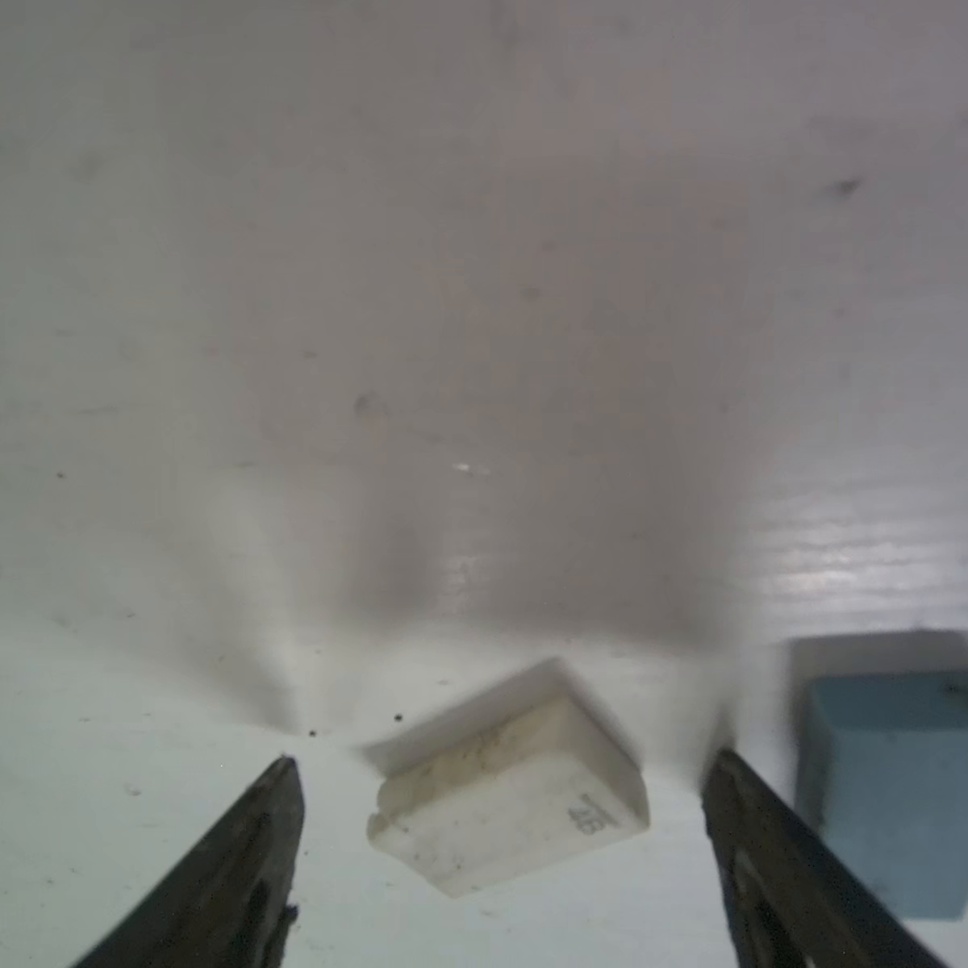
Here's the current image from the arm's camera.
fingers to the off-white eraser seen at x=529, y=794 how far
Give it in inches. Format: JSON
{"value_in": 0.2}
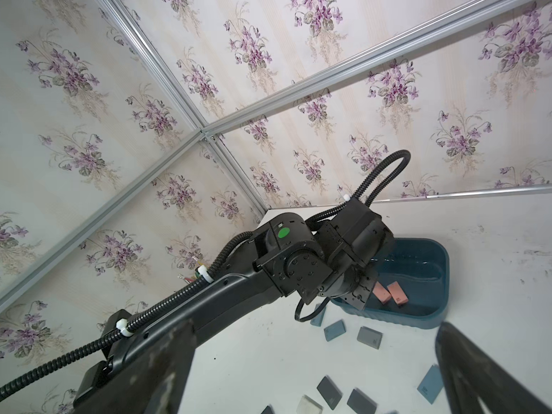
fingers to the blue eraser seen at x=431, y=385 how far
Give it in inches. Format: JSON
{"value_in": 16.3}
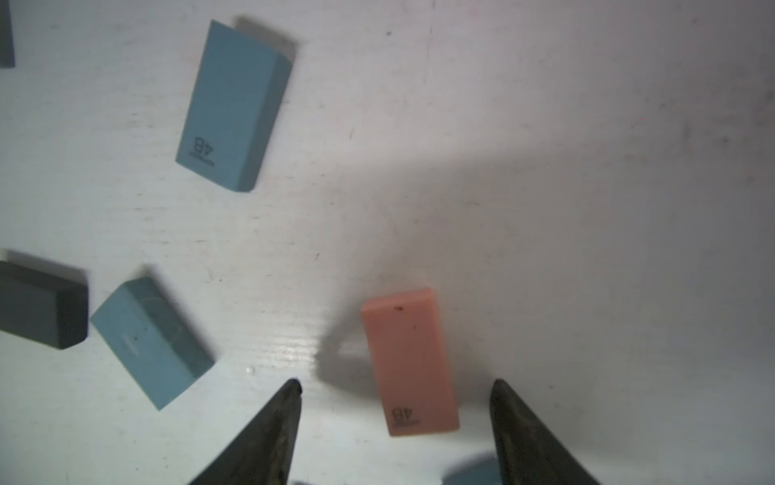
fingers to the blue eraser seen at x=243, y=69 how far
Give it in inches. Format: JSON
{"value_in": 4.4}
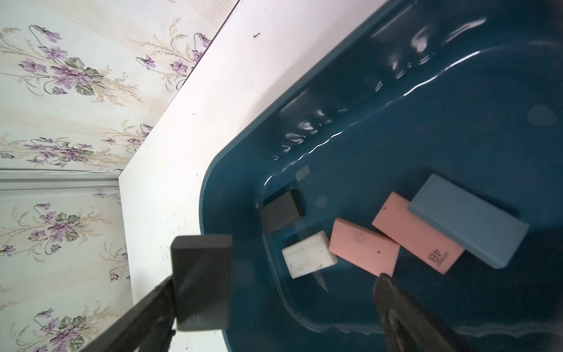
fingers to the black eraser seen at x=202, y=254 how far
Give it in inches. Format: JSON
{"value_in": 1.6}
